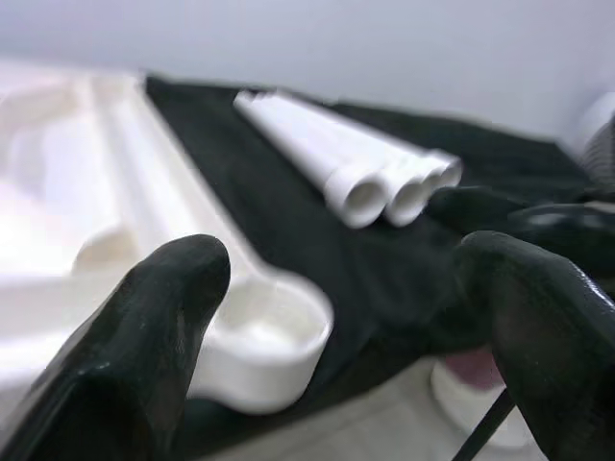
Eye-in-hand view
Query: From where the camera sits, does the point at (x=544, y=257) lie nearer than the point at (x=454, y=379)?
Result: yes
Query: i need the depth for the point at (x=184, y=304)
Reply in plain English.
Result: Roughly 2.8 inches.
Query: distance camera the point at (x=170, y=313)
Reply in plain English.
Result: It's roughly 2.6 inches from the lens.
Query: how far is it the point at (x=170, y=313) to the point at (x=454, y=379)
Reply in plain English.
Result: Around 34.6 inches, point to point.
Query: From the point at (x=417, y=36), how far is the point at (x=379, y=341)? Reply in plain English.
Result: It comes to 33.6 inches.
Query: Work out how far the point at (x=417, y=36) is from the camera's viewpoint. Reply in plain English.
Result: That's 35.6 inches.
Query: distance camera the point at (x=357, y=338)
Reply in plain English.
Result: I'd say 10.4 inches.
